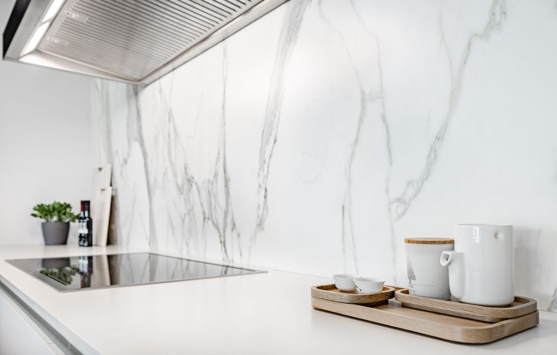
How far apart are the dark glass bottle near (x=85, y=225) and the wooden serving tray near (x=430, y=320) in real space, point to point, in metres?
Roughly 2.30 m
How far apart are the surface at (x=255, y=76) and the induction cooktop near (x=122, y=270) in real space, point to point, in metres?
Roughly 0.71 m
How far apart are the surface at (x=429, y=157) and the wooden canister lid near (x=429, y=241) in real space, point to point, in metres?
Roughly 0.25 m
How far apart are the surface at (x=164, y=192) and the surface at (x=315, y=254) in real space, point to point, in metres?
Roughly 1.03 m
